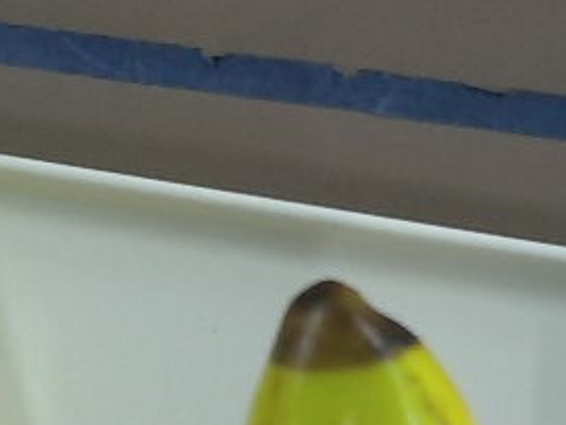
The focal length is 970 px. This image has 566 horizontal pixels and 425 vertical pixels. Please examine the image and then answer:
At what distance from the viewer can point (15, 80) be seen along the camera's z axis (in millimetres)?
224

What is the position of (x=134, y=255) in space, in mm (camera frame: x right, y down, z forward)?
(-33, 9, 220)

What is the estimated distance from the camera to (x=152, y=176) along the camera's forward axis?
221 mm

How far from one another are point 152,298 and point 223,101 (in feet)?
0.155

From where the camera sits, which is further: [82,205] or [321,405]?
[82,205]

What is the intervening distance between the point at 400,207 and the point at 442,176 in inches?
0.46

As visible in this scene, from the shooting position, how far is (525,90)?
212 mm

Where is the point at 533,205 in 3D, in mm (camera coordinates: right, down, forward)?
(55, -2, 212)

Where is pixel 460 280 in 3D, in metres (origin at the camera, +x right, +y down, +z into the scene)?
(0.039, 0.015, 0.212)

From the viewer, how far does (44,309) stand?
22.3 cm

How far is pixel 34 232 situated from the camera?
0.223 metres

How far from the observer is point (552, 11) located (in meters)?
0.212

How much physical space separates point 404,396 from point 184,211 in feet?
0.280

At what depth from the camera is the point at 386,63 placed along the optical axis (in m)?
0.215

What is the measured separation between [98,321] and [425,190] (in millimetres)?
79

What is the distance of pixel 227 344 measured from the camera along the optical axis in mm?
218

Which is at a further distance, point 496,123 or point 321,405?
point 496,123

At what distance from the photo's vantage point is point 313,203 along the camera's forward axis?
0.217 metres

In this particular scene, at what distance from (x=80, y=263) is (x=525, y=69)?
4.29 inches

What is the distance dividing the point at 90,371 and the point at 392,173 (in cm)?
8.1

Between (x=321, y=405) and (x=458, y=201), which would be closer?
(x=321, y=405)
